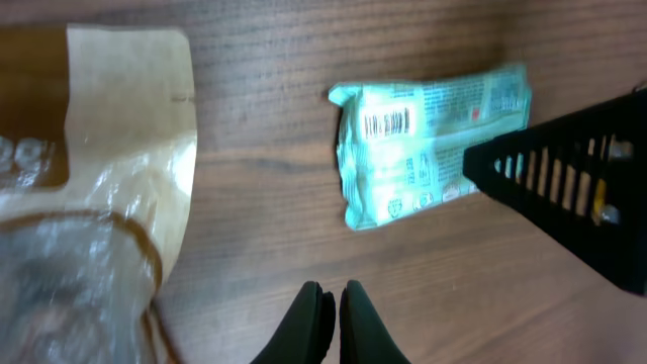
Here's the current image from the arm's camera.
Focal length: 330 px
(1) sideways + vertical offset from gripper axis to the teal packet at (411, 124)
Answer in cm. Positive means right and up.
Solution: 4.6, 2.4
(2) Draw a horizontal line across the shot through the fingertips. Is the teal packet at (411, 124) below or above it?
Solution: above
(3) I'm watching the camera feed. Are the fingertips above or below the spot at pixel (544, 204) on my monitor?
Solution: below
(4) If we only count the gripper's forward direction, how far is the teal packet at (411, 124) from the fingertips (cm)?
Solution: 9.7
